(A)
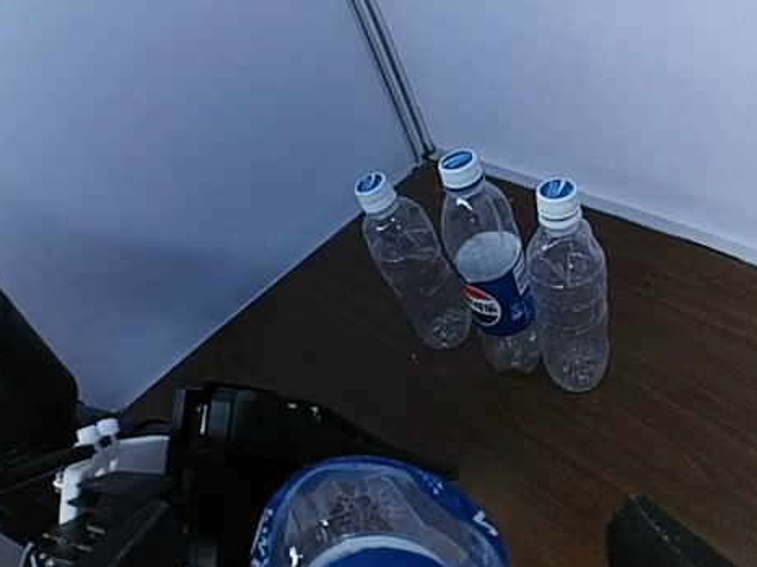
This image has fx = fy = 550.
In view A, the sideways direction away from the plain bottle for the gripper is left.
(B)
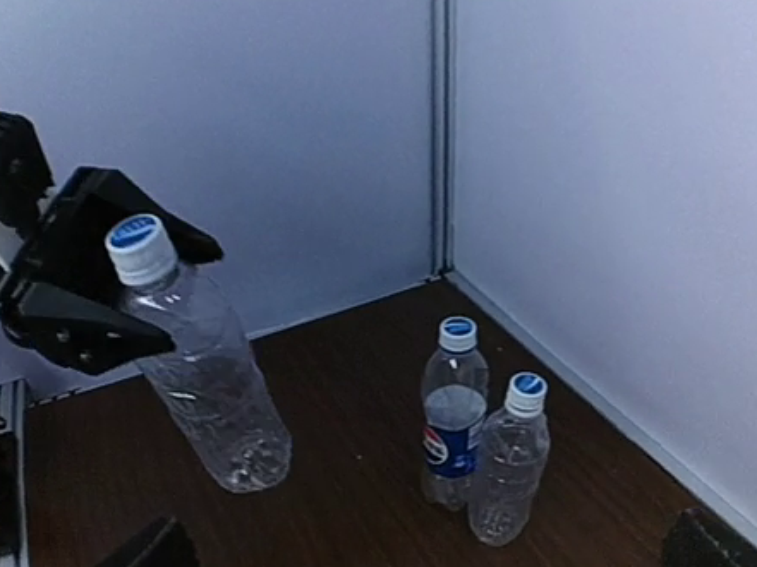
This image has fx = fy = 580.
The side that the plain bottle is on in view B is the left.
